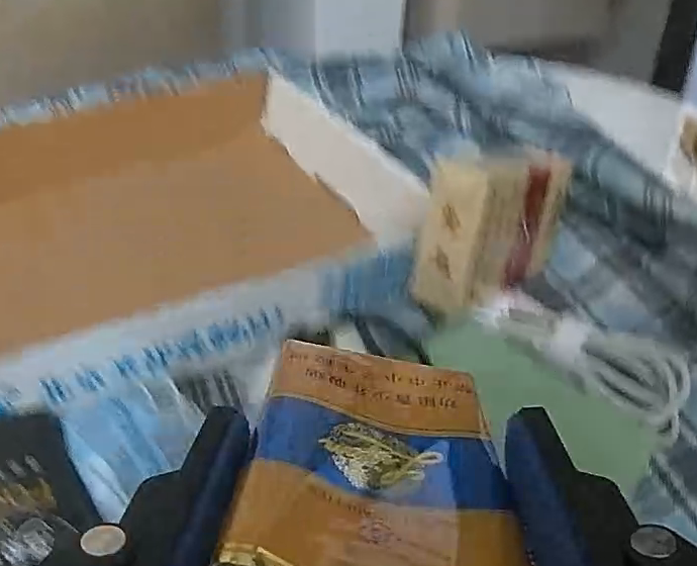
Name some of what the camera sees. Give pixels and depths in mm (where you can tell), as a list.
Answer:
- green sheet [561,429]
- open cardboard box [106,237]: 293 mm
- white cable [621,378]
- black packet [5,489]: 159 mm
- blue plastic pouch [136,429]: 175 mm

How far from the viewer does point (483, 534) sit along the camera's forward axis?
0.093 m

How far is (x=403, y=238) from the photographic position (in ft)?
0.794

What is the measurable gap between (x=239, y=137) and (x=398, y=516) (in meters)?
0.320

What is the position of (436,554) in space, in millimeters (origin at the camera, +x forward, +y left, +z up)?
(88, -13, -41)

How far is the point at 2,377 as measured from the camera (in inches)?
6.97

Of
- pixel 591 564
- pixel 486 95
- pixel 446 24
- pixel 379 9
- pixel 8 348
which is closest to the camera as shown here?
pixel 591 564

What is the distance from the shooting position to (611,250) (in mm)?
303

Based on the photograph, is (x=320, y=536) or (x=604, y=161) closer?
(x=320, y=536)

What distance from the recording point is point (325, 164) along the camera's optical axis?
332 millimetres

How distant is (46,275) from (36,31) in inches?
36.23

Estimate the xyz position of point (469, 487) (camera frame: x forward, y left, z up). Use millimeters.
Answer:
(102, -21, -36)

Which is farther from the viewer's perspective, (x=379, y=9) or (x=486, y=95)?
(x=379, y=9)

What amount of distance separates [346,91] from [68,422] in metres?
0.315

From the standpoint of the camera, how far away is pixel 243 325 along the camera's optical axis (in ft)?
0.729

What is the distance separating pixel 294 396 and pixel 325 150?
23.3 centimetres

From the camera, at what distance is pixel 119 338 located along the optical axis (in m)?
0.194

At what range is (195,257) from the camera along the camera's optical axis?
0.286m
